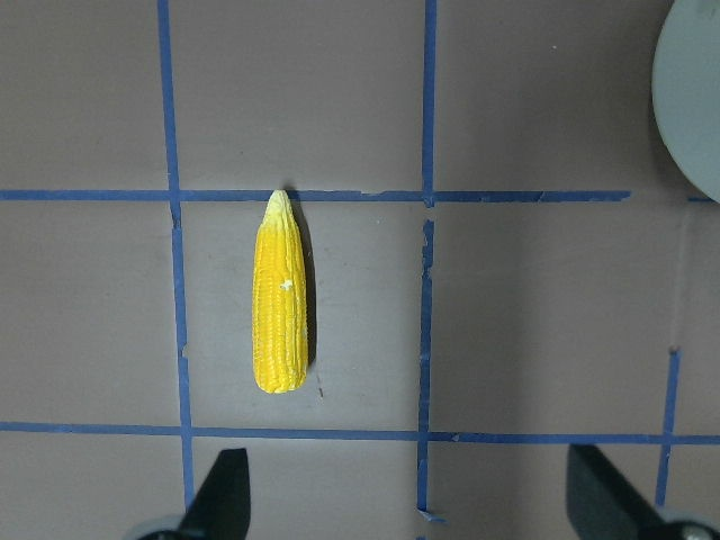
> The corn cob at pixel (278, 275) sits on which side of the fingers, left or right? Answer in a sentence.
From the hand's current position, the corn cob at pixel (278, 275) is to the left.
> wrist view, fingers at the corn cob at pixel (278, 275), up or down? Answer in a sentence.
In the wrist camera frame, the gripper points at the corn cob at pixel (278, 275) by going up.
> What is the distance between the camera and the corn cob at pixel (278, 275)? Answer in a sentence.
The corn cob at pixel (278, 275) sits 46.7 cm from the camera.
